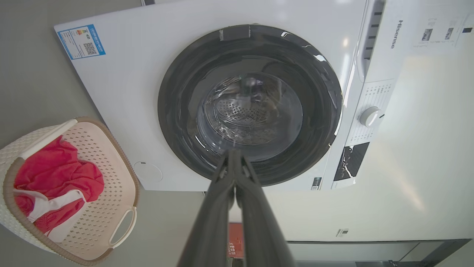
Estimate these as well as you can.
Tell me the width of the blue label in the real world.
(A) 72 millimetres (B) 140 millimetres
A
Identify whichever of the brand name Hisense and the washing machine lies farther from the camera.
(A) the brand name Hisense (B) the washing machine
B
